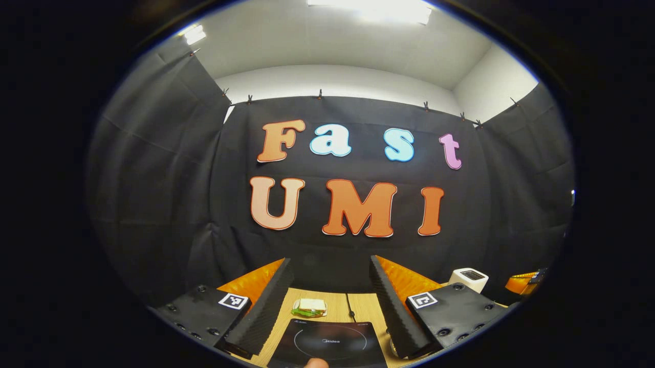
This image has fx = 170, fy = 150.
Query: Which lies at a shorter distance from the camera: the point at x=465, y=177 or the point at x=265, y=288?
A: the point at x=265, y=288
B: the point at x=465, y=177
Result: A
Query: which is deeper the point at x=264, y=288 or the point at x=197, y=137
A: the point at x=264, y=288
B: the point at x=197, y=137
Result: B
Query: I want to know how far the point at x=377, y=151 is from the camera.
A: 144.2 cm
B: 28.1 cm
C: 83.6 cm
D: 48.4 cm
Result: C
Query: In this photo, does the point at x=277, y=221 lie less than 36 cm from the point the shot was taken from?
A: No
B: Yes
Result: A
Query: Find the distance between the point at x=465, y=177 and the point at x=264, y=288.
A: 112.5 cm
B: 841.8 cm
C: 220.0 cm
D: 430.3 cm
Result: A
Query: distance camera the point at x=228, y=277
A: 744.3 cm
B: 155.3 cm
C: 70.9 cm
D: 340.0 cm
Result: C
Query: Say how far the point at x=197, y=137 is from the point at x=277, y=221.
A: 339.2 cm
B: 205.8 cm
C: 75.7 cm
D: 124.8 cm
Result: C
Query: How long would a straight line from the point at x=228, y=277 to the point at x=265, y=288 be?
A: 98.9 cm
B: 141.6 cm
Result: A
